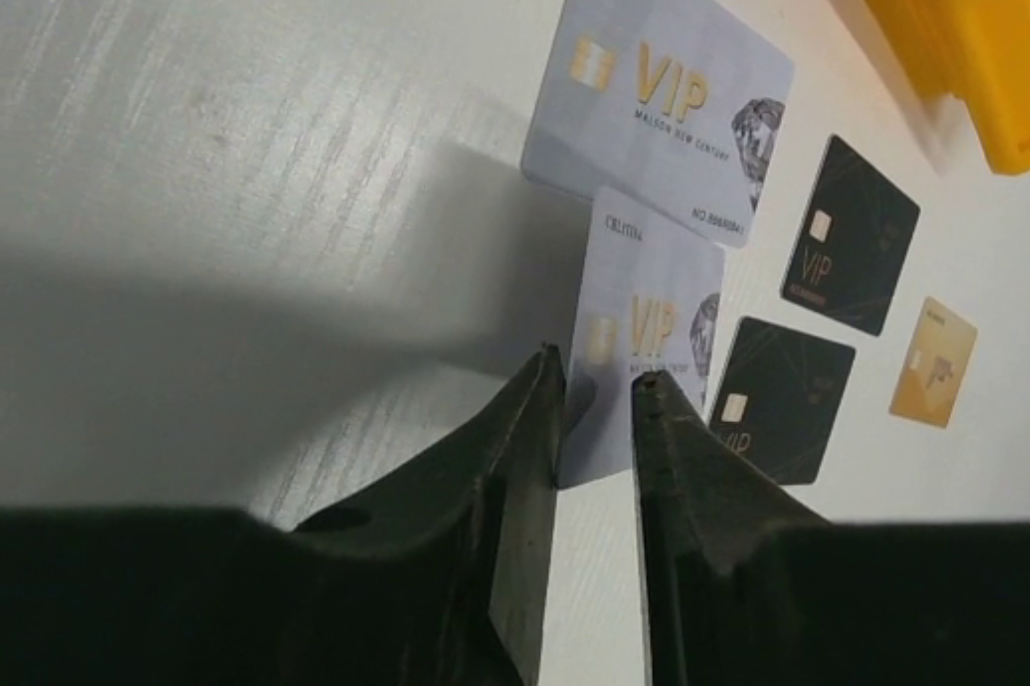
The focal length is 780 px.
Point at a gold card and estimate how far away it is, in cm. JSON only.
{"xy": [943, 339], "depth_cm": 36.5}
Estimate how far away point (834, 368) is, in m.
0.28
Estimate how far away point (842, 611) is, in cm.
3.5
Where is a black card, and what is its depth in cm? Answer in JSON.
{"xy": [859, 221], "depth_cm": 27.0}
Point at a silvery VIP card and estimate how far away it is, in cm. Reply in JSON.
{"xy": [661, 102], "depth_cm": 18.0}
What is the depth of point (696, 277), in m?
0.19
